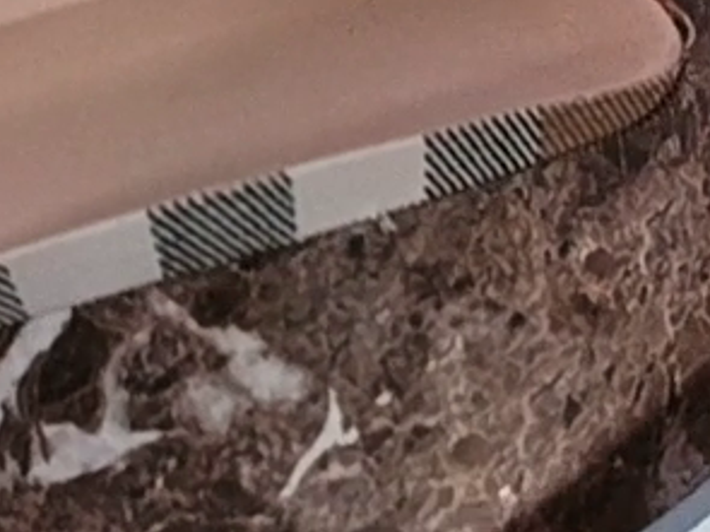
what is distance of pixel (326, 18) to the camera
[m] Depth: 0.138m.
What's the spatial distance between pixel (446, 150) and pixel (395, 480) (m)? Estimated: 0.054m.
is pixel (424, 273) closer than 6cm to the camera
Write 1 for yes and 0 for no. 0
